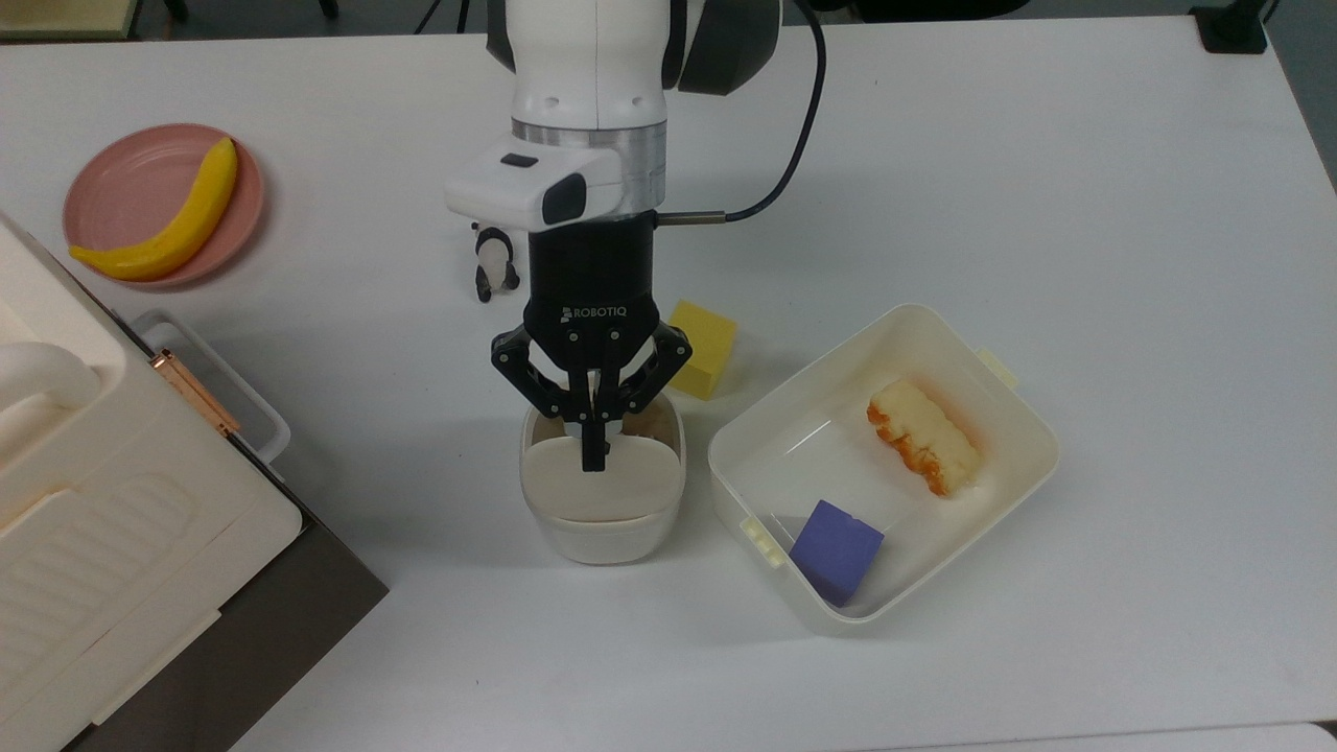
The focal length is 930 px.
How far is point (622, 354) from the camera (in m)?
0.574
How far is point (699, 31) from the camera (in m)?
0.559
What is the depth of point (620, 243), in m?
0.527
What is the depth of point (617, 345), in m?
0.569
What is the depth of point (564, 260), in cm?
52.8
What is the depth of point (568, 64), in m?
0.479
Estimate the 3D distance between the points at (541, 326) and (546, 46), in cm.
16.5
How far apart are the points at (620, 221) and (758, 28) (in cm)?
14.5
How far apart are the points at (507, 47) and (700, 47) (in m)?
0.117
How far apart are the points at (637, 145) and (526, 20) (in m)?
0.084
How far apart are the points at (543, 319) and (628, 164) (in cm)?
11.3
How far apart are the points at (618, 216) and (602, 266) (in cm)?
3.0
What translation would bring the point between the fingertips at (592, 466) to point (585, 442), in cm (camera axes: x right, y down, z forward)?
-0.3, -1.8, -2.1
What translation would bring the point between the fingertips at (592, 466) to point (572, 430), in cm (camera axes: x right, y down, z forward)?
-1.1, -2.5, -2.1
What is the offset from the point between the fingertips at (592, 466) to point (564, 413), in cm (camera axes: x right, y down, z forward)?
-1.6, -3.7, -2.8
